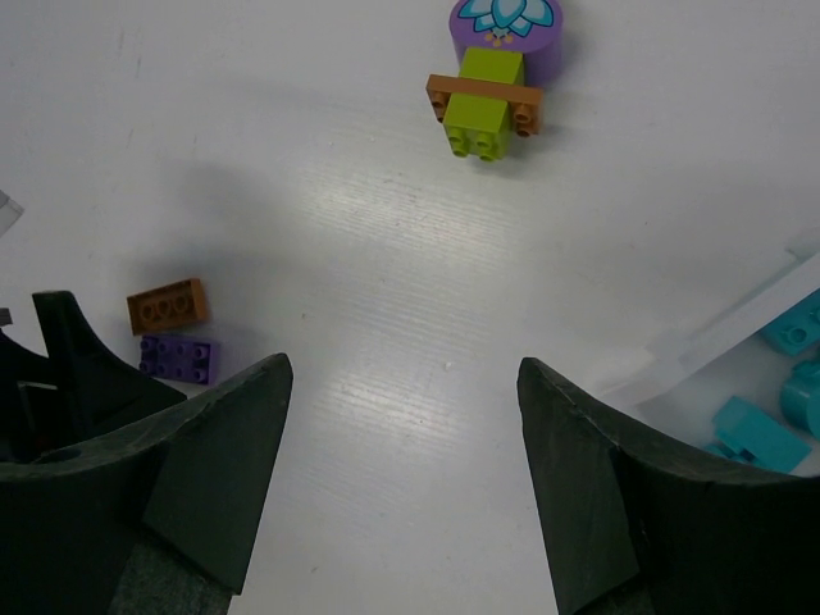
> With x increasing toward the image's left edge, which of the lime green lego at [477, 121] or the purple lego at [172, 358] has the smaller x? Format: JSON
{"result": "the lime green lego"}
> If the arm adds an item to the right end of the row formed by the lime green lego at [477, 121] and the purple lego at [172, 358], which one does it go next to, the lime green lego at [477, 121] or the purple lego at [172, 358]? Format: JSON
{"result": "the lime green lego"}
